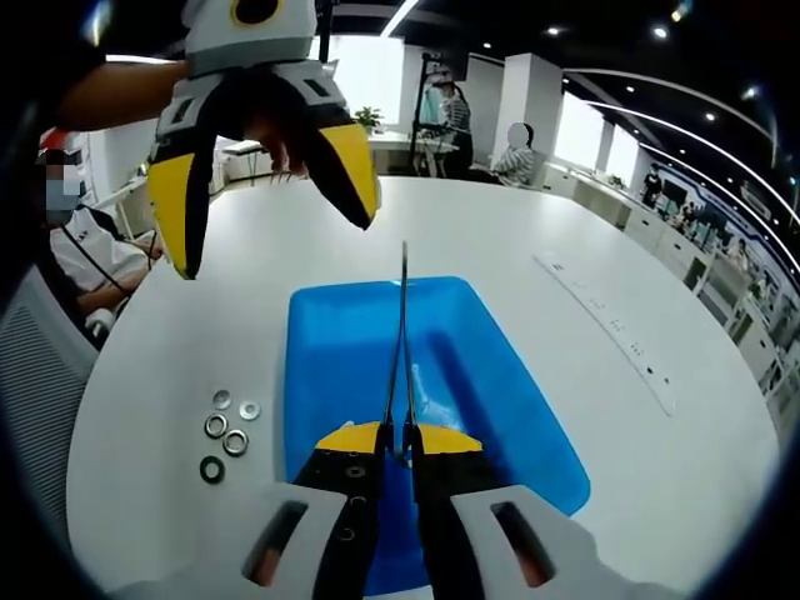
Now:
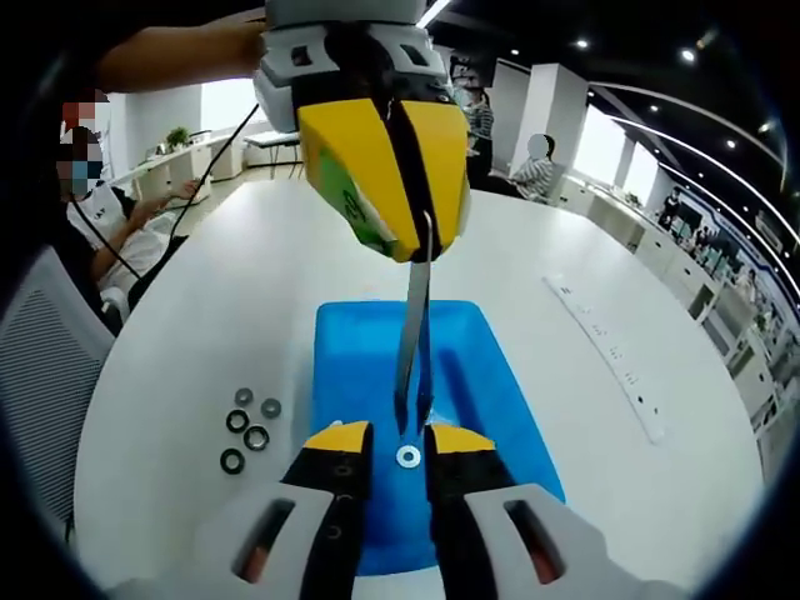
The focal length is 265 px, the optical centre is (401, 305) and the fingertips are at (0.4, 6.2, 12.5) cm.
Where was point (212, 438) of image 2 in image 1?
[192, 446]
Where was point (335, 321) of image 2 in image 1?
[312, 308]
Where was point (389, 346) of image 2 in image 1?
[372, 332]
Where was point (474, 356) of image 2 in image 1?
[467, 335]
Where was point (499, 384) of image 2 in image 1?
[499, 362]
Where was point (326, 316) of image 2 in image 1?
[302, 303]
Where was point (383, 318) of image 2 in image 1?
[363, 301]
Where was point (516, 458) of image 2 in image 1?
[528, 441]
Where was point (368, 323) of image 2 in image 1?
[347, 307]
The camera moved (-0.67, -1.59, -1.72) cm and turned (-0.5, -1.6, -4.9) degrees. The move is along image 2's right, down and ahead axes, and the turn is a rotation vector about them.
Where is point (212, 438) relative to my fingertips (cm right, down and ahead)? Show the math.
In image 1: (192, 446)
Lens distortion: too large to triangulate
Estimated depth ≈ 13.5 cm
Right of the camera ≈ -13.4 cm
Down from the camera ≈ 9.5 cm
From the fingertips = (right, down, depth) - fingertips = (-13.4, 9.5, 13.5) - (0.4, 6.2, 12.5) = (-13.8, 3.3, 1.0) cm
Between the fingers? no
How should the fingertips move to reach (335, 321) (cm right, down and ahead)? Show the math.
In image 1: (312, 308)
Lens distortion: small
With the camera's turn undone = (312, 308) rotated by (0.5, 1.6, 4.9) degrees = (320, 298)
Disparity in y = 298 - 321 = -23 px
Pixels from centre = 298 - 305 = -7 px
Depth = (focal length × move down - pixels from centre × move ahead) / disparity = (265 × (-1.59) - (-7) × (-1.72)) / (-23) = (-421.35 - 12.04) / (-23) = -433.39 / (-23) = 18.8 cm
Right of the camera = (x - centre x) × depth / focal length = (335 - 401) × 18.8 / 265 = -4.7 cm
Down from the camera = (y - centre y) × depth / focal length = (321 - 305) × 18.8 / 265 = 1.1 cm
From the fingertips = (right, down, depth) - fingertips = (-4.7, 1.1, 18.8) - (0.4, 6.2, 12.5) = (-5.1, -5.1, 6.3) cm
Between the fingers? no
